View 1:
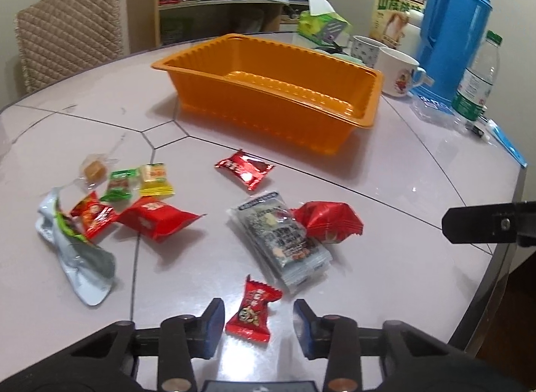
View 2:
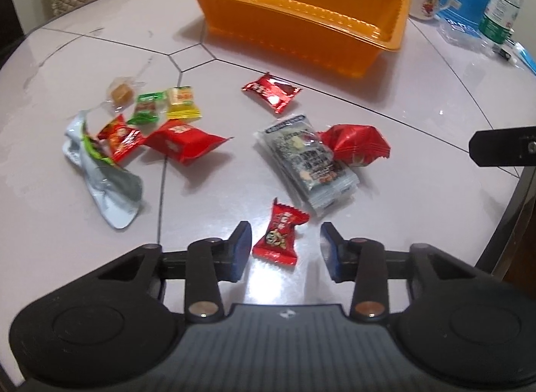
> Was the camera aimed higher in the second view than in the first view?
no
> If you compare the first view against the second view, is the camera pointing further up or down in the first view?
up
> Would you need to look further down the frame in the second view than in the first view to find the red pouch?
no
